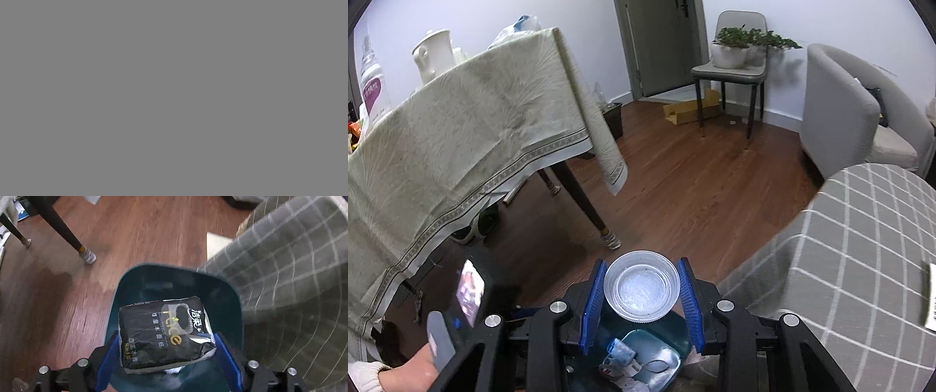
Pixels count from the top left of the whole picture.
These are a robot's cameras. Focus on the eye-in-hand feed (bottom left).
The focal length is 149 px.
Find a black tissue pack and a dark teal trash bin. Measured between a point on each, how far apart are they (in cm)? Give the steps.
Black tissue pack: at (158, 327), depth ≈ 10.5 cm
Dark teal trash bin: at (144, 284), depth ≈ 31.4 cm
Offset across the image ≈ 6.2 cm
Depth offset = 31.4 - 10.5 = 20.9 cm
Distance = √(offset across the image² + depth offset²) = √(6.2² + 20.9²) = 21.8 cm
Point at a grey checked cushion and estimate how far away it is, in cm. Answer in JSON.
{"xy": [290, 284], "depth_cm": 16.2}
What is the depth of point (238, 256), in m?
0.259
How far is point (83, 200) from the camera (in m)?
0.730
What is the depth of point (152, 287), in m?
0.329
